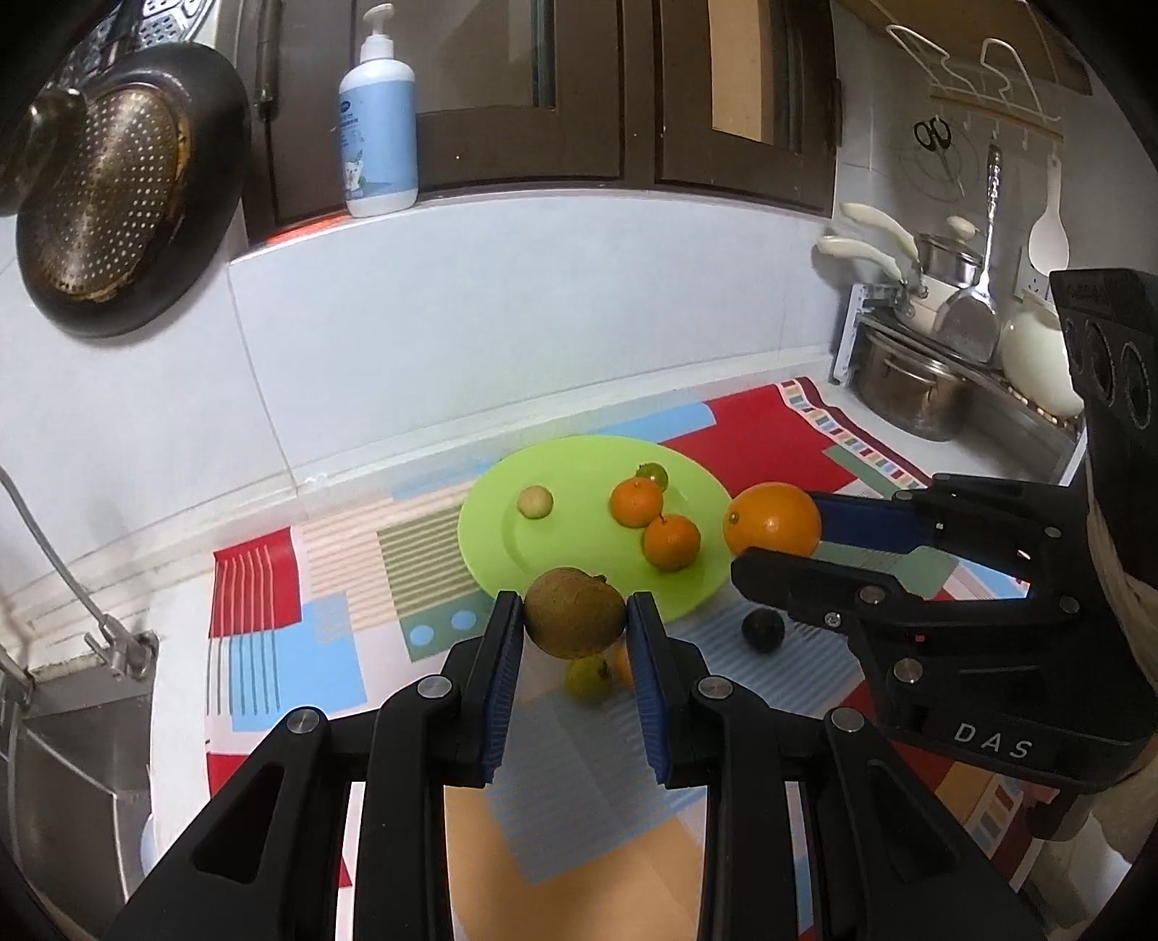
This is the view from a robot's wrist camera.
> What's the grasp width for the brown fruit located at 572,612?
Approximately 1.1 inches
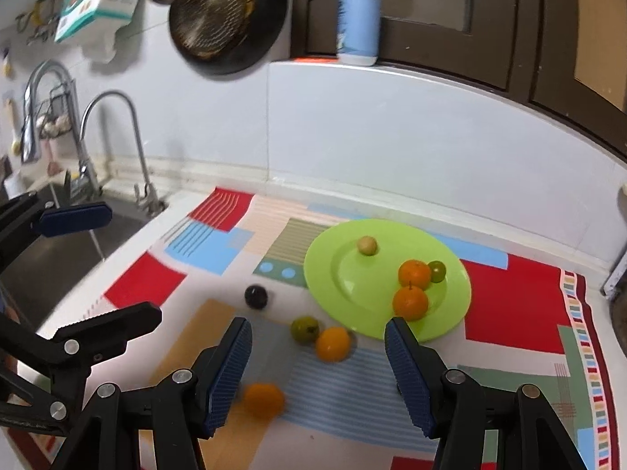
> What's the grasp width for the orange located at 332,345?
Approximately 1.3 inches
